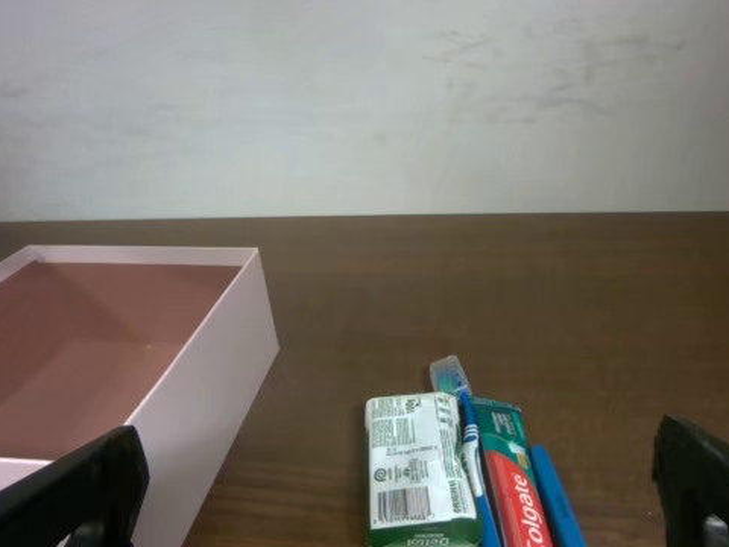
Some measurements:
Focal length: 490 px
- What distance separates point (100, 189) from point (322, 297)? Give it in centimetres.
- My estimate is 40.3 cm.
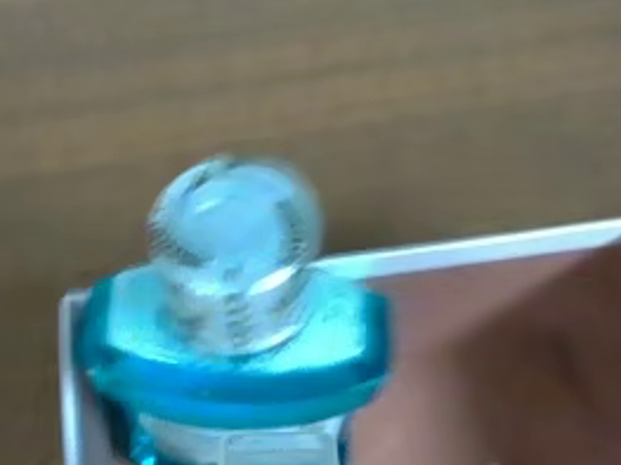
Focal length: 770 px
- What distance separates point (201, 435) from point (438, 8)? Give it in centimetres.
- My estimate is 31.5 cm.
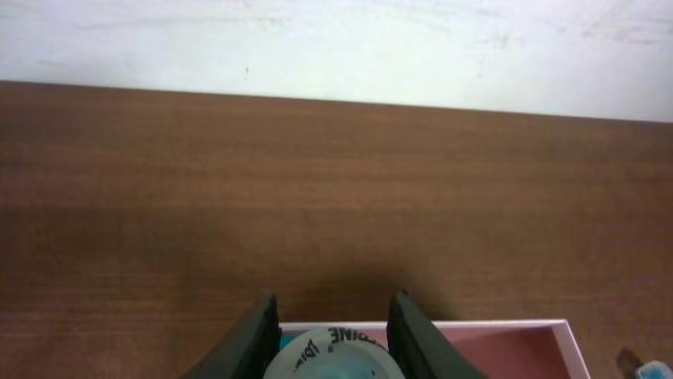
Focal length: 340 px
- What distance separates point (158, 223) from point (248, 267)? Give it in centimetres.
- My estimate is 9.0 cm.
